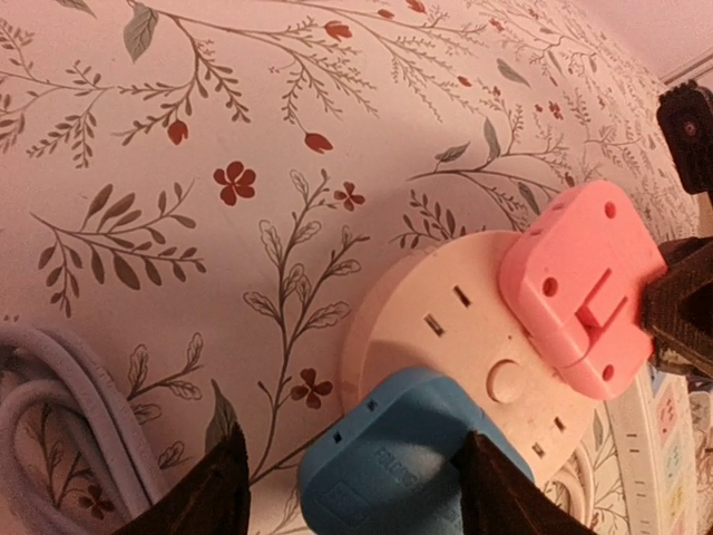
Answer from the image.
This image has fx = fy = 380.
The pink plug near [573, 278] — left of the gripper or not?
no

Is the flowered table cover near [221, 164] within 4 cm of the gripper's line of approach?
no

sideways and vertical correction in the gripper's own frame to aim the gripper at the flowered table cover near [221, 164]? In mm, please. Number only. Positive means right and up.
-50, 63

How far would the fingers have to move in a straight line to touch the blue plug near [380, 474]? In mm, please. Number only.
10

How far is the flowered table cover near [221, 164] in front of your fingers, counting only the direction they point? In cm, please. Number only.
7

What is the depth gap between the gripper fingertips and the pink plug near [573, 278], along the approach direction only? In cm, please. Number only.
3

